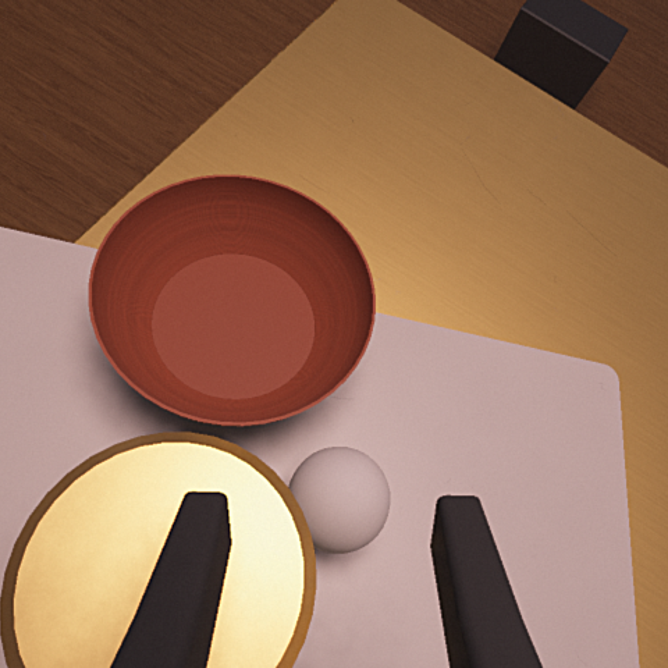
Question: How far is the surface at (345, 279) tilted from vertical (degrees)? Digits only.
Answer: 30

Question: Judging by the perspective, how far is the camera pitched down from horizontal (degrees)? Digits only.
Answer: 63

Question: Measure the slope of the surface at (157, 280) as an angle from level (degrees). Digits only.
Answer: 48

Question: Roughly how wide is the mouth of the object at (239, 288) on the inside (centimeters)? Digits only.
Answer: 11.7

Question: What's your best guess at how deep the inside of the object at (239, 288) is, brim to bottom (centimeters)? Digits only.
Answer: 3.4

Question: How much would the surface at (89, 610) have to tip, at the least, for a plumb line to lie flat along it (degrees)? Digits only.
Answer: 90

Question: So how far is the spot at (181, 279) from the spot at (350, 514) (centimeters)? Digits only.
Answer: 13.8

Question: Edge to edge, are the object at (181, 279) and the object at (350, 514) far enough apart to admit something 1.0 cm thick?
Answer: Yes

